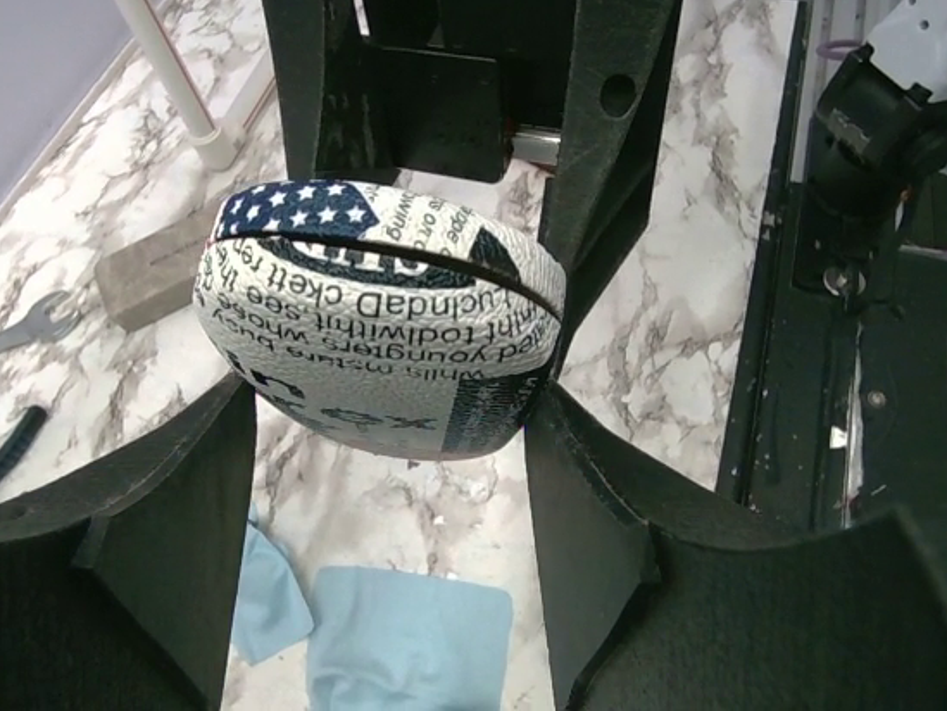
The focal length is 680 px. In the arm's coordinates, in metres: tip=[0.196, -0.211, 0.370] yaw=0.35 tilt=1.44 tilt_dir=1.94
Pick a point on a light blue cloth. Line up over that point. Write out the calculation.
Light blue cloth: at (401, 641)
Going straight down, the gripper lands at: (392, 390)
Error right in the picture ≈ -0.060 m
Error up in the picture ≈ -0.012 m
Picture right, in the arm's axes = (cos(yaw), sin(yaw)) = (cos(0.35), sin(0.35)) = (0.939, 0.343)
Picture up, in the arm's axes = (-sin(yaw), cos(yaw)) = (-0.343, 0.939)
Move = error right × picture right + error up × picture up = -0.060 × (0.939, 0.343) + (-0.012) × (-0.343, 0.939) = (-0.052, -0.032) m
Goal = tip + move = (0.196, -0.211) + (-0.052, -0.032) = (0.144, -0.243) m
Distance to move = √((-0.052)² + (-0.032)²) = 0.061 m
Already lined up (within 0.02 m)? 0.061 ≥ 0.02, so no
